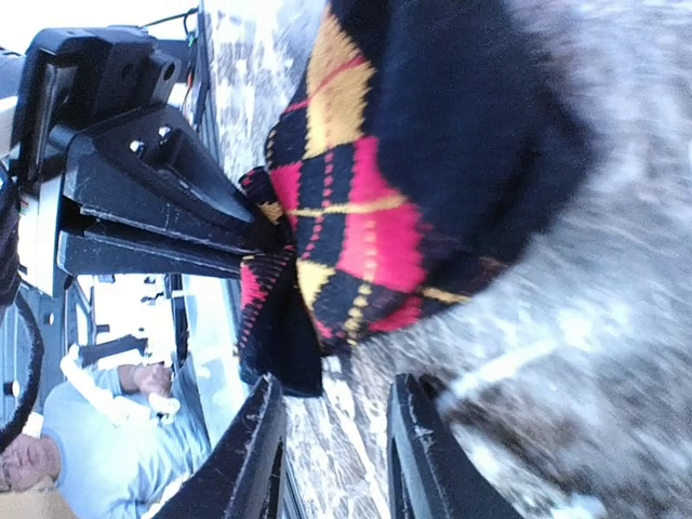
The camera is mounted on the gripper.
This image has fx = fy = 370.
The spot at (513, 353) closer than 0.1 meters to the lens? Yes
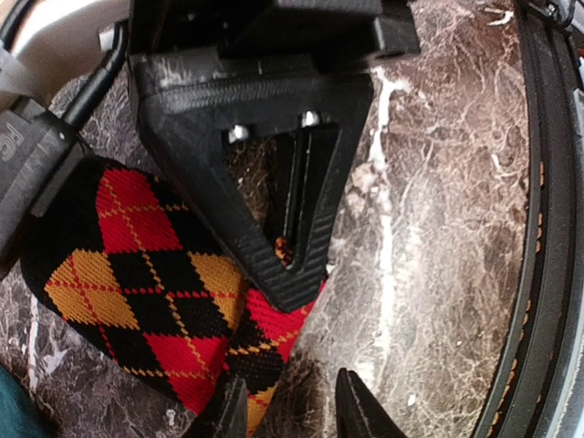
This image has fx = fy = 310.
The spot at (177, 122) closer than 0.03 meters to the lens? No
